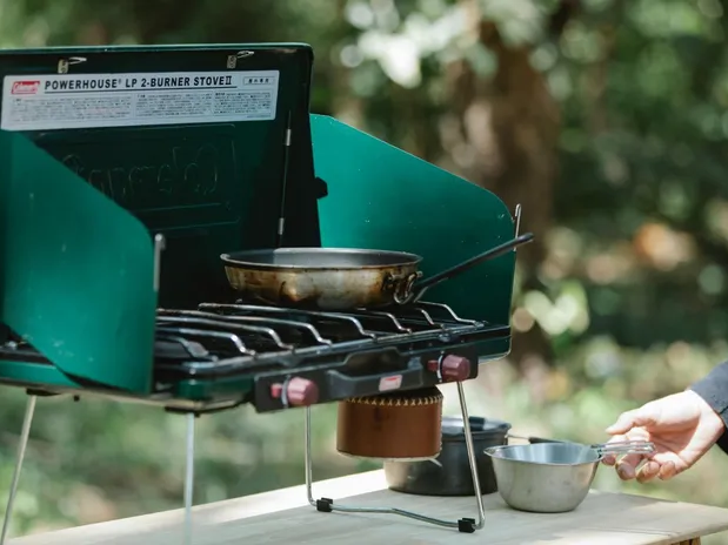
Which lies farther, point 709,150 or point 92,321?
point 709,150

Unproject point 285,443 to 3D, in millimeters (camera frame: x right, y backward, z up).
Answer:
(-332, -5948, -721)

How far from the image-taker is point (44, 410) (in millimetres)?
5938

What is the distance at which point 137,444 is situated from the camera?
5777mm

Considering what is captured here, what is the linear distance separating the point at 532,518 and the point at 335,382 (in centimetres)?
76

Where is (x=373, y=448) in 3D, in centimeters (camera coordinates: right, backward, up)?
(2, -284, -35)

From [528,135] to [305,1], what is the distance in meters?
1.19

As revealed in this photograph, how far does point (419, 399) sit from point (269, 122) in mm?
677

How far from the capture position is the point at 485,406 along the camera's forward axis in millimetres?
5619

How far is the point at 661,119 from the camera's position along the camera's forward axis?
7.97 metres

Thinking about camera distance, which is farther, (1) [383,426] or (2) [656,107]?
(2) [656,107]

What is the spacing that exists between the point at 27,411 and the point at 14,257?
1.04 ft

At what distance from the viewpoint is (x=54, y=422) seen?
5.85 meters

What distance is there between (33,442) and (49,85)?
11.6 feet

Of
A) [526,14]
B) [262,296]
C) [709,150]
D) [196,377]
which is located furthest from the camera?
[709,150]

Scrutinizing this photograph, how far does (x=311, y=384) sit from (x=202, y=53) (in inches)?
31.7

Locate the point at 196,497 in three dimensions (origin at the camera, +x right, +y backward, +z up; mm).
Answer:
(-668, -5637, -900)

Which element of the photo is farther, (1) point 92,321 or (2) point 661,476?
(2) point 661,476

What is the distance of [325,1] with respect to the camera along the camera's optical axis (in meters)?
6.53

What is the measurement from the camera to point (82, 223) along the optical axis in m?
2.25

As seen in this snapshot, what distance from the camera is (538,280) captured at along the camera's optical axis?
6096 millimetres

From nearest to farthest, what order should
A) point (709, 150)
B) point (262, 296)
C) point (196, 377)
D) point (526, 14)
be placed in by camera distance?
point (196, 377)
point (262, 296)
point (526, 14)
point (709, 150)

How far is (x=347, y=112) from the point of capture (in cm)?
660
